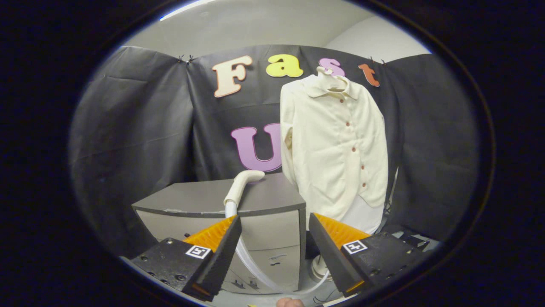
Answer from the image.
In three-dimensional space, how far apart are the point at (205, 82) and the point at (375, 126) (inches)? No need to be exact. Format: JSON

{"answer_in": 36}

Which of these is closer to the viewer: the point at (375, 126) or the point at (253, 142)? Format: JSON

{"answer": "point at (375, 126)"}

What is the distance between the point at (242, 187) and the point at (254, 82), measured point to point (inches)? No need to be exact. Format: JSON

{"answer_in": 27}

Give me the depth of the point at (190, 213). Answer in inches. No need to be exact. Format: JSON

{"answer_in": 10}

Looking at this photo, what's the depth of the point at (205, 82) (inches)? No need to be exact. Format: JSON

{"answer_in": 25}

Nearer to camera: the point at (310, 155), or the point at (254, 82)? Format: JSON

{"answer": "point at (310, 155)"}

